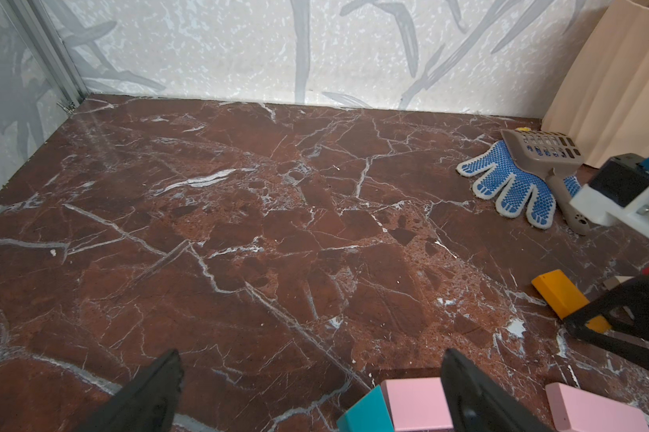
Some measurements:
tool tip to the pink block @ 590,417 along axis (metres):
0.048
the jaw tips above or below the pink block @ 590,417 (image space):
above
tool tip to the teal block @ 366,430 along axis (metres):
0.032
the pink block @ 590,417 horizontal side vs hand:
right
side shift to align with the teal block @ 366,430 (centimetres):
right by 3.7
